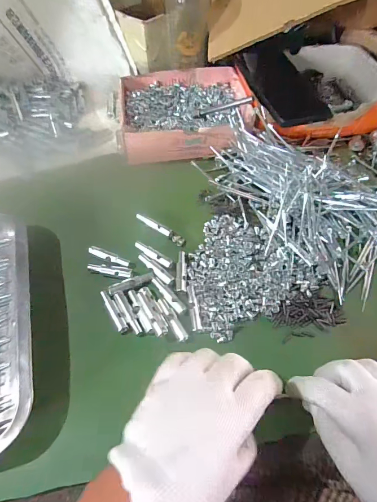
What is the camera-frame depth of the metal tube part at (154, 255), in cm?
38.2
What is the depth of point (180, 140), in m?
0.455
